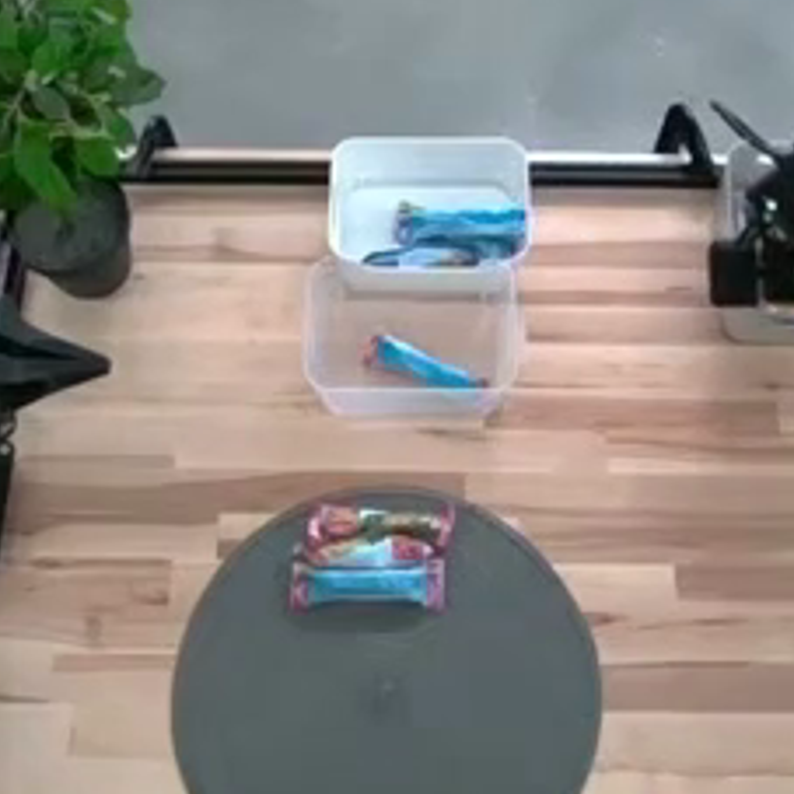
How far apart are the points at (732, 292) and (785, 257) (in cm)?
6.0
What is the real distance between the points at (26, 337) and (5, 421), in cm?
5.8
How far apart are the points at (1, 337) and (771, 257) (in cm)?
66.7
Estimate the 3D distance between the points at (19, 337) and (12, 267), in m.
0.084
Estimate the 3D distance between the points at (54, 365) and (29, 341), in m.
0.022
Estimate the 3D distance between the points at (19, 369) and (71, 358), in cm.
3.3
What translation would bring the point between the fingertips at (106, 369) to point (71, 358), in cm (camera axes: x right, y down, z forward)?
-2.0, -0.7, -1.0
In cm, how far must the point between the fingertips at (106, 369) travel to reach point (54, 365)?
3.3
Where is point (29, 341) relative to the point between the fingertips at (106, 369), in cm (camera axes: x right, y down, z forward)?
-4.6, -1.8, -1.4
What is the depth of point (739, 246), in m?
1.005
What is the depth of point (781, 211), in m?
0.900
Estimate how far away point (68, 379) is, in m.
0.718
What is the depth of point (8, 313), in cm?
71.0
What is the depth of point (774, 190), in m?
0.895
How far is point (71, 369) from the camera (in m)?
0.719
